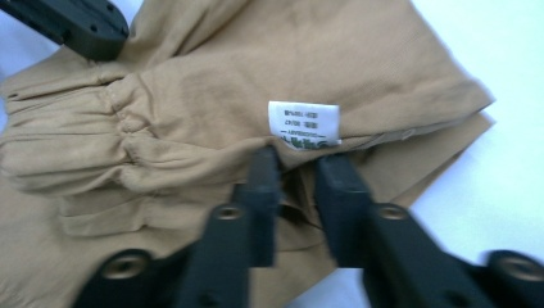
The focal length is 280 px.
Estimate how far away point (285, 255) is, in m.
0.10
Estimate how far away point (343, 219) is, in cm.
7.4
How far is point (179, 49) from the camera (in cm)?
14.6
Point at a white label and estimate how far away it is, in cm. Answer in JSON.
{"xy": [304, 126], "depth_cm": 9.1}
